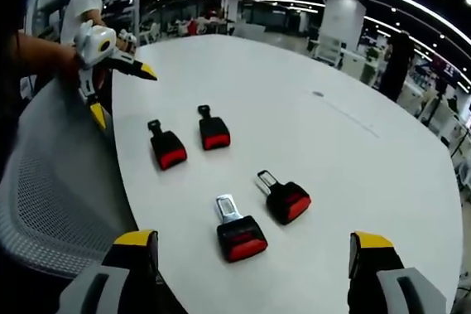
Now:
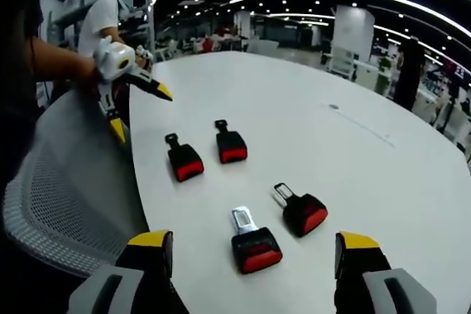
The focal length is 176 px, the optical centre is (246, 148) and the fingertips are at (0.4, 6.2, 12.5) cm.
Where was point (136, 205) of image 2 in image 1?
[120, 196]
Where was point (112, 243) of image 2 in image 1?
[98, 238]
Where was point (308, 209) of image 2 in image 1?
[291, 197]
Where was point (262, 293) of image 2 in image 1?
[248, 282]
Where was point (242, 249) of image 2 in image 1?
[228, 238]
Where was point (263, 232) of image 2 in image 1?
[248, 220]
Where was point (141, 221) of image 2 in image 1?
[126, 212]
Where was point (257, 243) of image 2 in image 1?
[241, 231]
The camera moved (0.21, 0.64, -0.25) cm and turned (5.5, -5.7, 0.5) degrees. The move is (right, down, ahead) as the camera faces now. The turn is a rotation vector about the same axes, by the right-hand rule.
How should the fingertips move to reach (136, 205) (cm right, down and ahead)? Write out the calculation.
Same point in image 1: (120, 196)
Lens distortion: too large to triangulate
Estimated depth ≈ 25.2 cm
Right of the camera ≈ -19.3 cm
Down from the camera ≈ 9.9 cm
Offset = (right, down, depth) − fingertips = (-19.3, 9.9, 25.2) − (0.4, 6.2, 12.5) = (-19.7, 3.7, 12.7) cm
Between the fingers? no
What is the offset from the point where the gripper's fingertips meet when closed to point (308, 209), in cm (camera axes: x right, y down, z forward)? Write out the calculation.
Same point in image 1: (291, 197)
Lens distortion: small
With the camera's turn undone = (291, 197) rotated by (-5.5, 5.7, -0.5) degrees = (313, 217)
Disparity in y = 217 − 209 = 8 px, too small to triangulate
Estimated depth ≈ 21.1 cm
Right of the camera ≈ 8.1 cm
Down from the camera ≈ 7.9 cm
Offset = (right, down, depth) − fingertips = (8.1, 7.9, 21.1) − (0.4, 6.2, 12.5) = (7.7, 1.7, 8.6) cm
Between the fingers? no
